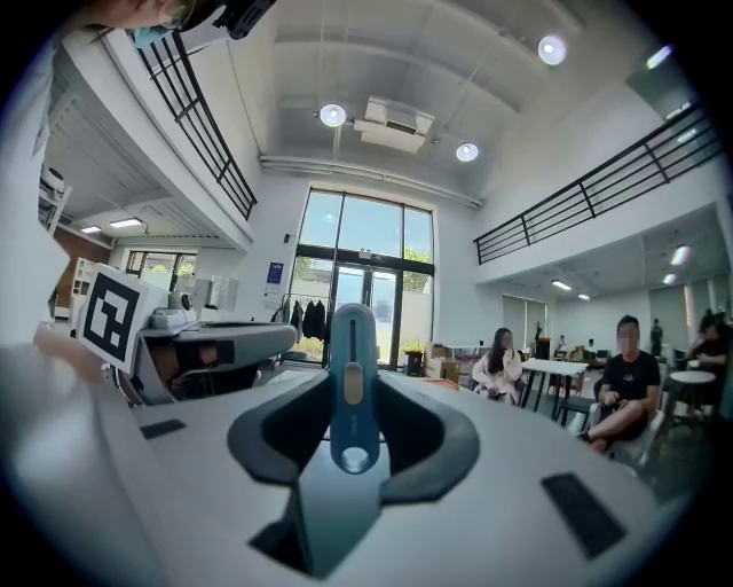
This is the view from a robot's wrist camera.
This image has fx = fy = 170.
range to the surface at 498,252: 131 in
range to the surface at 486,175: 134 in
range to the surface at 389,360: 146 in
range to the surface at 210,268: 121 in
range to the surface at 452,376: 114 in
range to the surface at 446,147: 131 in
